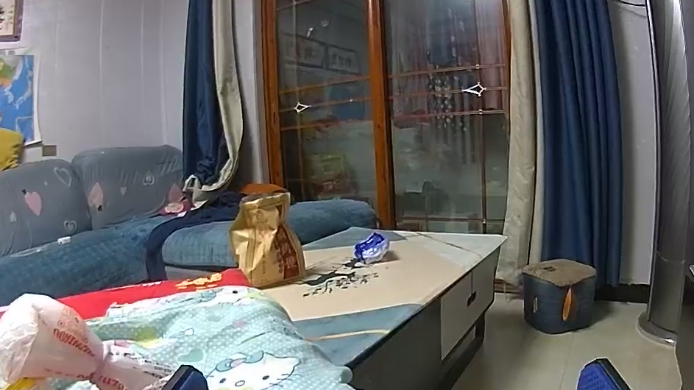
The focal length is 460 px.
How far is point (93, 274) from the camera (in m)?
1.85
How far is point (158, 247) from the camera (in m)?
2.13
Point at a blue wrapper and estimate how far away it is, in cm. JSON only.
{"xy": [372, 246], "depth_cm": 141.8}
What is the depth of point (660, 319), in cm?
161.1
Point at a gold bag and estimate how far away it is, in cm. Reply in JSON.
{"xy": [266, 249], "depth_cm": 117.9}
